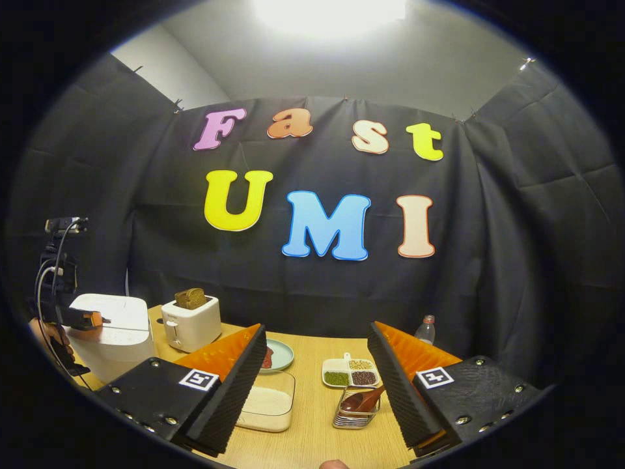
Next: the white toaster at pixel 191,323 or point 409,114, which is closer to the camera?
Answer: the white toaster at pixel 191,323
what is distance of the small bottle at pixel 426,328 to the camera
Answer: about 44.8 cm
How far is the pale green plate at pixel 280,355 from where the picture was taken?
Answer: about 54.6 cm
